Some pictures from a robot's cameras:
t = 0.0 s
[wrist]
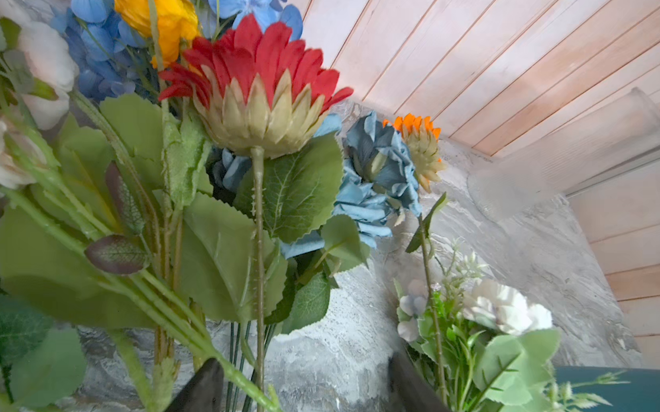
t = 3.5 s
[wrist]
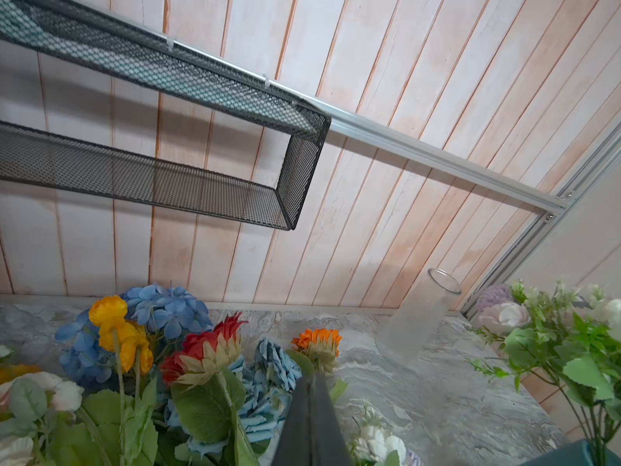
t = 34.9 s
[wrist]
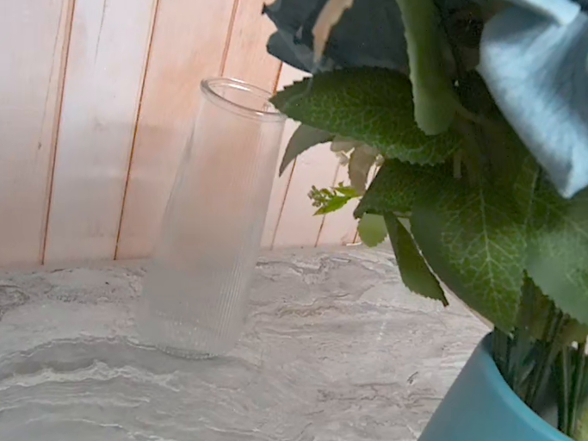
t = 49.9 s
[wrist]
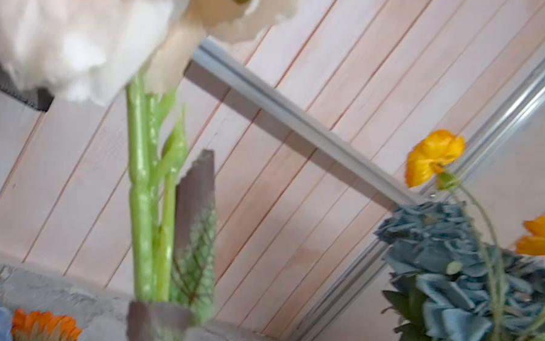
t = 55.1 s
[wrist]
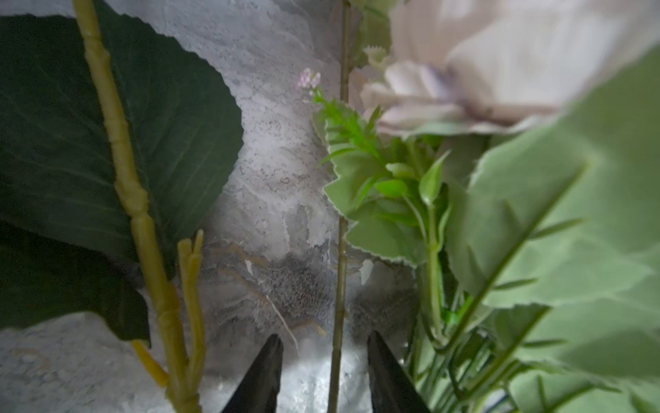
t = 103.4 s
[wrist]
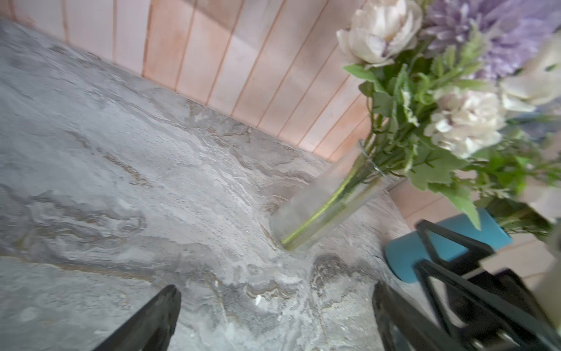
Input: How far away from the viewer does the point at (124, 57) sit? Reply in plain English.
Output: 39.4 cm or so.
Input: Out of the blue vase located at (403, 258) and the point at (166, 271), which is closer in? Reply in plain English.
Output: The point at (166, 271) sits closer.
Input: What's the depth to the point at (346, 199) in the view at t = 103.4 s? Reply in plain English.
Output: It's roughly 26.8 cm from the lens.
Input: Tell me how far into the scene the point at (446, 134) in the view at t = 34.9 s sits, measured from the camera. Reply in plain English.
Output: It's about 14.7 cm away.
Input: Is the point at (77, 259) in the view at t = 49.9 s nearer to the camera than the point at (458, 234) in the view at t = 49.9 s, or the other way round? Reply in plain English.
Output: Closer: the point at (458, 234) in the view at t = 49.9 s
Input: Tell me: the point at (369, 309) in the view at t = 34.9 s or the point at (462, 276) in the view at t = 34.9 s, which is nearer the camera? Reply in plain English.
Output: The point at (462, 276) in the view at t = 34.9 s is the nearer one.
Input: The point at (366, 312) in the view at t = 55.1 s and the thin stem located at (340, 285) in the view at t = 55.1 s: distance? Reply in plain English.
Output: Close to 2.0 cm.
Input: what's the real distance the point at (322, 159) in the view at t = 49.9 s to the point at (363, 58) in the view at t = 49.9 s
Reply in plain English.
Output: I get 16.6 cm.
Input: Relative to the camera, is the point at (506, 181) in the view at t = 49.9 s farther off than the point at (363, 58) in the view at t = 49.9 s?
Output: yes
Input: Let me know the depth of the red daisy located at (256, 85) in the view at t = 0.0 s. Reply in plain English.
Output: Roughly 12.2 cm from the viewpoint.
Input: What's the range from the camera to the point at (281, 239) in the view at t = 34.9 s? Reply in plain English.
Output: The depth is 74.6 cm.
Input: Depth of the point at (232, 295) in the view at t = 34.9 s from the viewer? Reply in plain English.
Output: Roughly 49.9 cm.
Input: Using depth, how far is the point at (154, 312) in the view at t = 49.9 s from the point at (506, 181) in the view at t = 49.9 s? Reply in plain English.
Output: Around 89.0 cm.
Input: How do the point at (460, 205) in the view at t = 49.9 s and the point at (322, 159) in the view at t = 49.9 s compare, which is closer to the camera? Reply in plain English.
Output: The point at (460, 205) in the view at t = 49.9 s is nearer.
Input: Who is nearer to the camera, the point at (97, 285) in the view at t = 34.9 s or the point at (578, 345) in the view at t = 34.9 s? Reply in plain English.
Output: The nearer one is the point at (578, 345) in the view at t = 34.9 s.
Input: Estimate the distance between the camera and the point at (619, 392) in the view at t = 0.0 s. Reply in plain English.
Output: I'd estimate 26.6 cm.
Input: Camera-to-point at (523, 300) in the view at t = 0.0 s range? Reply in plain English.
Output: I'd estimate 21.0 cm.
